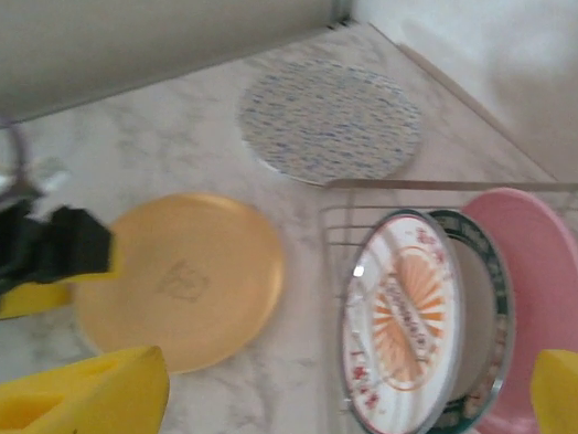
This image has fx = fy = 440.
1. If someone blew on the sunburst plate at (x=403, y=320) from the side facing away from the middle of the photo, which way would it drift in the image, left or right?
left
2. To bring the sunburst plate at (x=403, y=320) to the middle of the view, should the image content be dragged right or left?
left
